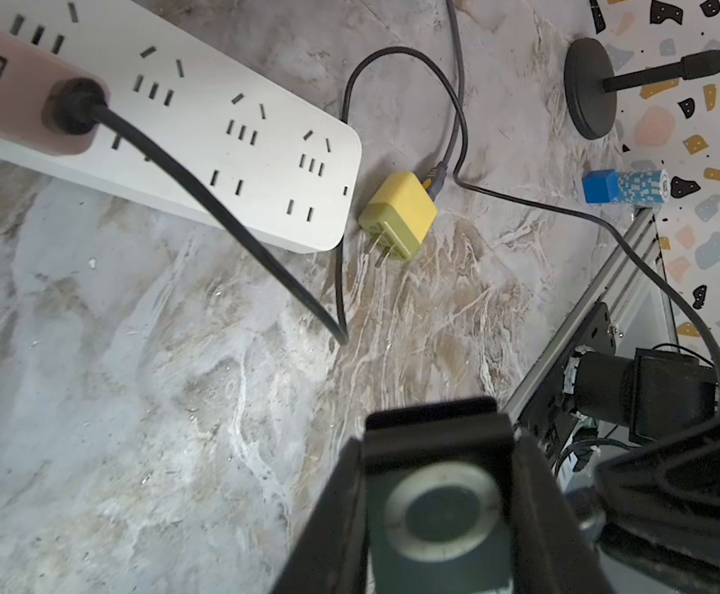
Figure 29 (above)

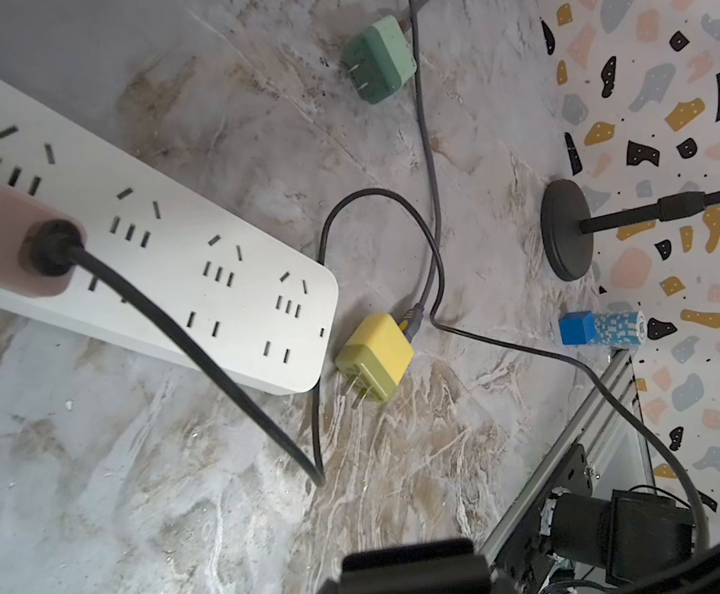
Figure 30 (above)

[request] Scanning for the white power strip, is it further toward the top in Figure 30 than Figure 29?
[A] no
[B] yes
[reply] A
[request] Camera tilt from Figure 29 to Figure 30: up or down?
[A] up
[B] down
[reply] A
